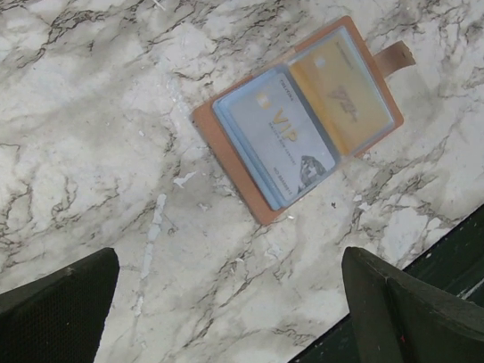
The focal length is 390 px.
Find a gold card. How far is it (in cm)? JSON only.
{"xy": [335, 81], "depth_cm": 31.3}
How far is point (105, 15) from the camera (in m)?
0.27
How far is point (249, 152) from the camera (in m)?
0.29
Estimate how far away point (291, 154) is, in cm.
30.2
